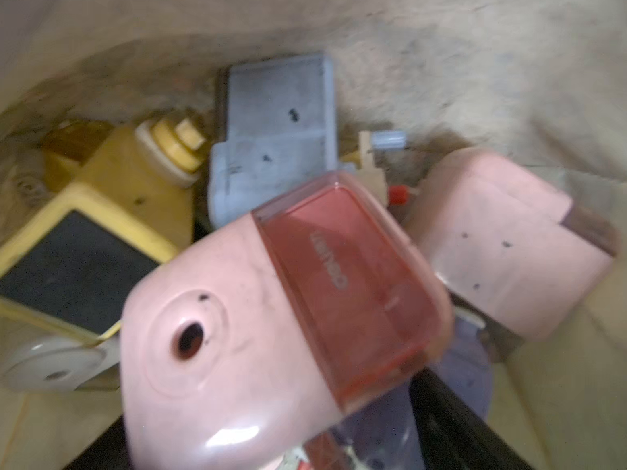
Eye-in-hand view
planar fingertip move to the yellow sharpener seen at (114, 205) = Left by 2.3 inches / up by 2.2 inches.
gripper advance to level with the yellow sharpener seen at (114, 205) = 0.7 inches.
